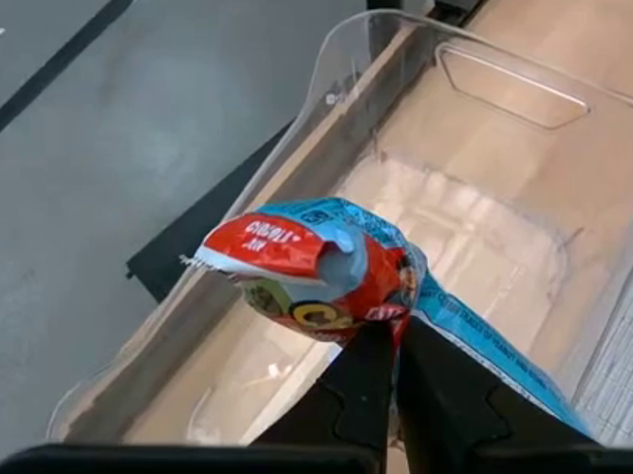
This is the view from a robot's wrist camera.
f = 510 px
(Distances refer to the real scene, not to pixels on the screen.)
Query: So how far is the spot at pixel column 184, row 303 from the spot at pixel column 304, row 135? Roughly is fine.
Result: Approximately 129 mm
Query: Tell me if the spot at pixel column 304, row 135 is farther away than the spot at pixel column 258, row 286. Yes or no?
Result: Yes
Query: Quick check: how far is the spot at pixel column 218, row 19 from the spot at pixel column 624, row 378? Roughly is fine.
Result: Approximately 1495 mm
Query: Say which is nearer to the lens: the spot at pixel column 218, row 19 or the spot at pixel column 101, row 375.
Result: The spot at pixel column 101, row 375
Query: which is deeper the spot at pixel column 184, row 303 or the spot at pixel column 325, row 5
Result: The spot at pixel column 325, row 5
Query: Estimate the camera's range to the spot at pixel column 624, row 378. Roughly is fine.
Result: Approximately 266 mm
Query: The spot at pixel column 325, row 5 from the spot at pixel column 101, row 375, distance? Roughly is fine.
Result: Approximately 1405 mm
